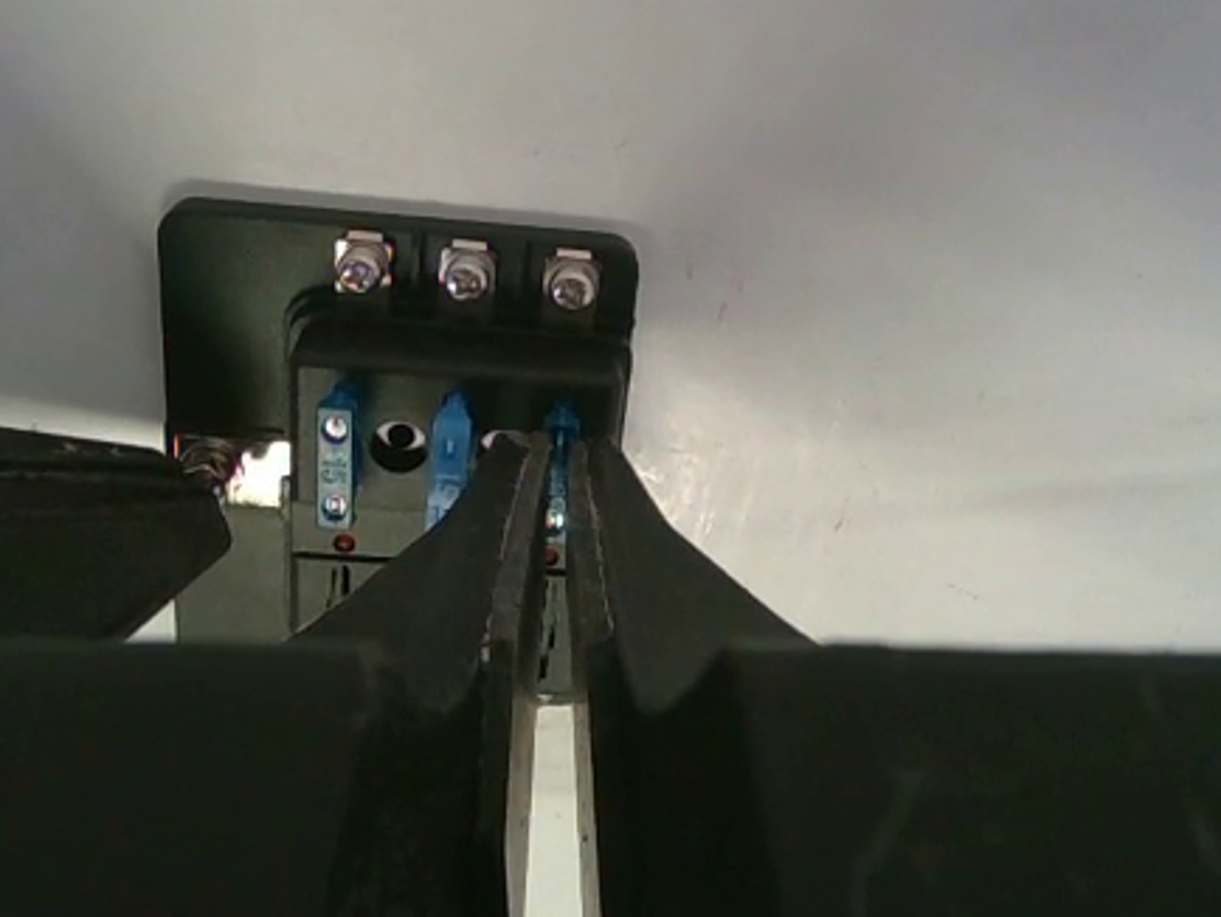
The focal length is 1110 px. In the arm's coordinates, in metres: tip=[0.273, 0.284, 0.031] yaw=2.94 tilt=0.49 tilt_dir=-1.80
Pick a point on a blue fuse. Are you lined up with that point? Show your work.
Blue fuse: pixel (451, 431)
Spot straight below the gripper: (538, 381)
Offset right in the picture ~ -0.011 m
Offset up in the picture ~ 0.001 m
Picture right, in the arm's axes = (cos(yaw), sin(yaw)) = (cos(2.94), sin(2.94)) = (-0.980, 0.200)
Picture up, in the arm's axes = (-sin(yaw), cos(yaw)) = (-0.200, -0.980)
Move = offset right * picture right + offset up * picture up = -0.011 * (-0.980, 0.200) + 0.001 * (-0.200, -0.980) = (0.011, -0.003) m
Target = tip + move = (0.273, 0.284) + (0.011, -0.003) = (0.284, 0.281) m
Distance to move = sqrt(0.011**2 + (-0.003)**2) = 0.011 m
Lined up (within 0.02 m)? 0.011 < 0.02, so yes
